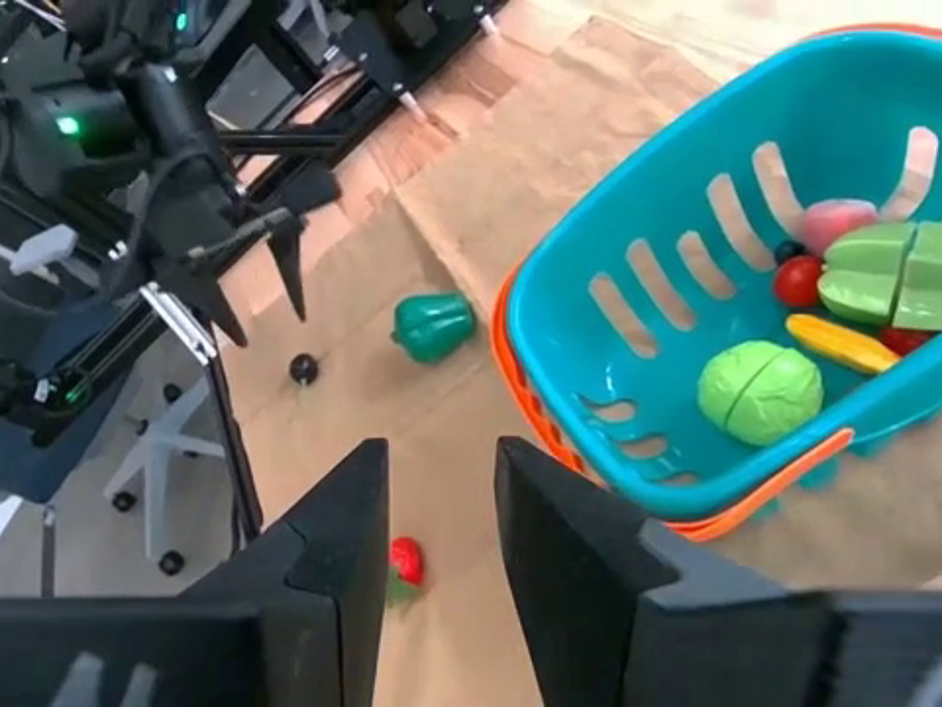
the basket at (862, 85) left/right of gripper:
right
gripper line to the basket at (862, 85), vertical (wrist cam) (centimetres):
up: 6.9
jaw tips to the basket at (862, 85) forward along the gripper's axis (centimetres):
22.8
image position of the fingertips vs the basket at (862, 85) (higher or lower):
lower
